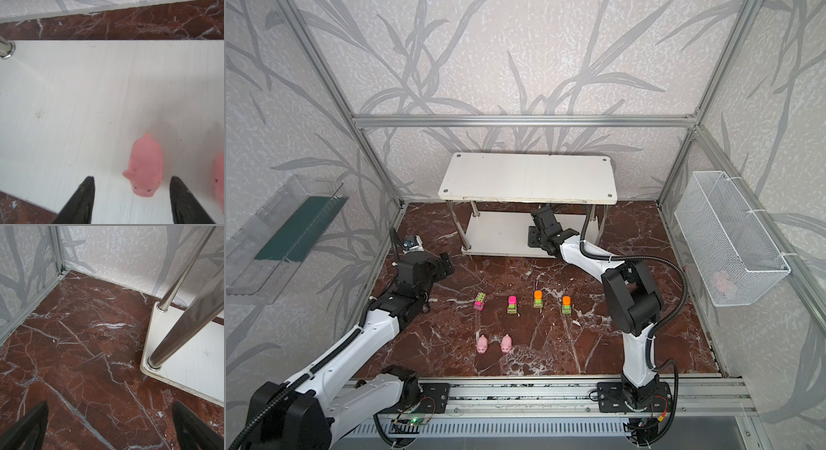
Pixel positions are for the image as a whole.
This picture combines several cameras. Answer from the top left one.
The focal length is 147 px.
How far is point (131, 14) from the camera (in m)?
0.294
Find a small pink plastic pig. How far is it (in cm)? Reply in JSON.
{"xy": [143, 166], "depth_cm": 12.2}
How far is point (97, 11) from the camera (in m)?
0.337
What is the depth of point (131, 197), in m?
0.139
